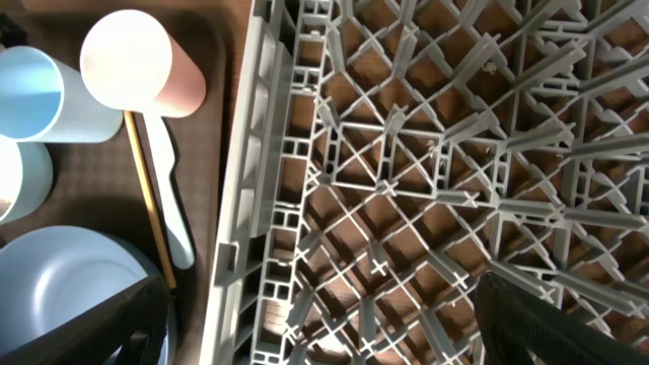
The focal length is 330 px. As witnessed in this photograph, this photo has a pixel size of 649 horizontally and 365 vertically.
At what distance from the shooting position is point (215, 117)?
0.330 meters

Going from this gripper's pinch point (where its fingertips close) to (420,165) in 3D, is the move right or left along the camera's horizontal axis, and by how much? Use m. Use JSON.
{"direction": "right", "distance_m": 0.088}

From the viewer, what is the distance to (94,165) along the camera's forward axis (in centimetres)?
34.5

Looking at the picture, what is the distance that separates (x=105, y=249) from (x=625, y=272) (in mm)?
474

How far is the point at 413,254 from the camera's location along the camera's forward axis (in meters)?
0.302

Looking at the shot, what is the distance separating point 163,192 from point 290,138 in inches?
5.55

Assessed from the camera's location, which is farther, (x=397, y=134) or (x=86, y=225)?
(x=86, y=225)

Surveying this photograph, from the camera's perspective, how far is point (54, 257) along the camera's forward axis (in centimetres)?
32.5

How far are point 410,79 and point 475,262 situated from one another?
176 mm

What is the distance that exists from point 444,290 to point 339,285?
96mm

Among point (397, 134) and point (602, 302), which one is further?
point (397, 134)

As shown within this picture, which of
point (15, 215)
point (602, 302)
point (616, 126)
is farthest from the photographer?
point (15, 215)

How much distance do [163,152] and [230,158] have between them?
0.468 ft

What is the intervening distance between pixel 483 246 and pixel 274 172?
0.640 ft

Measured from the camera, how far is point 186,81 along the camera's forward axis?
0.282 meters

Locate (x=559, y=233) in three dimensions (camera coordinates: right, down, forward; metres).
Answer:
(0.205, 0.045, 0.281)

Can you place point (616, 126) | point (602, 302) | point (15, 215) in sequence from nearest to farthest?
1. point (602, 302)
2. point (616, 126)
3. point (15, 215)

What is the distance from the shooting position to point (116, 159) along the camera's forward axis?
0.343 metres

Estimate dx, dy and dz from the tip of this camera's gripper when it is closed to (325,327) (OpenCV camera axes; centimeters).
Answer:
(0.4, 10.3, 21.2)

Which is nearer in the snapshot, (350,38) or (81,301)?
(350,38)

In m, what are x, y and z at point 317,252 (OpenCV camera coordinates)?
(-0.003, 0.068, 0.313)

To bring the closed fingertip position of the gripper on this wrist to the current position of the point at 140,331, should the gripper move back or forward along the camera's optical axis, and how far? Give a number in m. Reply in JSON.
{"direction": "back", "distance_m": 0.021}

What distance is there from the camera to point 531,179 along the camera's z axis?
0.285 metres

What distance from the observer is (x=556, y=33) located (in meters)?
0.280

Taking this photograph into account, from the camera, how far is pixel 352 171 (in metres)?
0.306

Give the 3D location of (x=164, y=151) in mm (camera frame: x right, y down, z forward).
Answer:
(-159, -30, 332)

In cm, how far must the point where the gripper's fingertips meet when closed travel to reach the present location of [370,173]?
21.2
